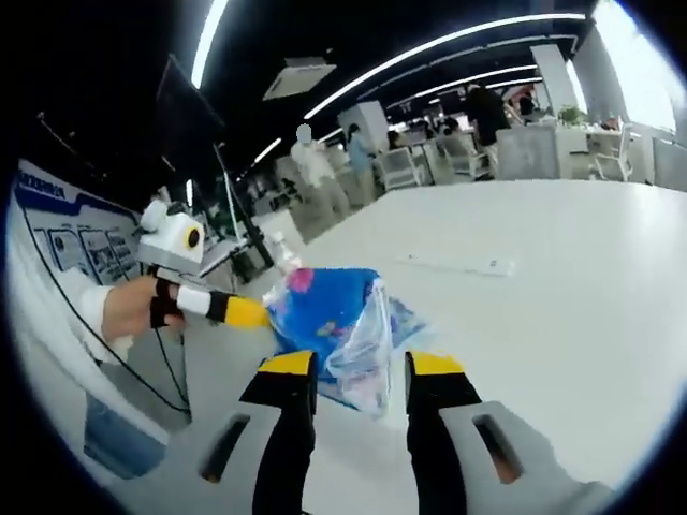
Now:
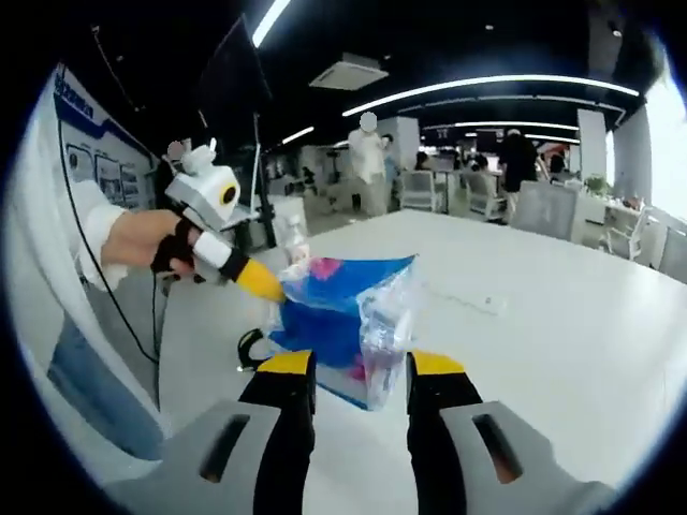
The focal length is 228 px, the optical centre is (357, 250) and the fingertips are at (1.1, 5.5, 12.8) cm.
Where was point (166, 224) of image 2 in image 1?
[148, 288]
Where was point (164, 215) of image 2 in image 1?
[143, 281]
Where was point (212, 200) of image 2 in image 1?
[179, 250]
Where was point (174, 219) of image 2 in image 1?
[152, 282]
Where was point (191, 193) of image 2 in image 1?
[158, 252]
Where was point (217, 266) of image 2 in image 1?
[203, 313]
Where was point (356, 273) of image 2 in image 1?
[334, 283]
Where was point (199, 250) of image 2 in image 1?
[181, 304]
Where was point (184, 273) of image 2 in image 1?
[179, 325]
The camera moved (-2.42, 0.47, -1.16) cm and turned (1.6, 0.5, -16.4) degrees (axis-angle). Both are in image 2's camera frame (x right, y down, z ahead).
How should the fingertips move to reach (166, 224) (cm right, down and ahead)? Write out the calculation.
Match in image 1: (148, 288)
Lens distortion: too large to triangulate
Estimated depth ~ 16.3 cm
Right of the camera ~ -18.6 cm
Down from the camera ~ -2.5 cm
From the fingertips = (right, down, depth) - fingertips = (-18.6, -2.5, 16.3) - (1.1, 5.5, 12.8) = (-19.7, -8.0, 3.5) cm
Between the fingers? no
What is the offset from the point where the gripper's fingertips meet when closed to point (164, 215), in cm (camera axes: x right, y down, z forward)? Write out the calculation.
Match in image 1: (143, 281)
Lens distortion: too large to triangulate
Estimated depth ~ 16.4 cm
Right of the camera ~ -19.2 cm
Down from the camera ~ -3.5 cm
From the fingertips = (right, down, depth) - fingertips = (-19.2, -3.5, 16.4) - (1.1, 5.5, 12.8) = (-20.3, -9.0, 3.6) cm
Between the fingers? no
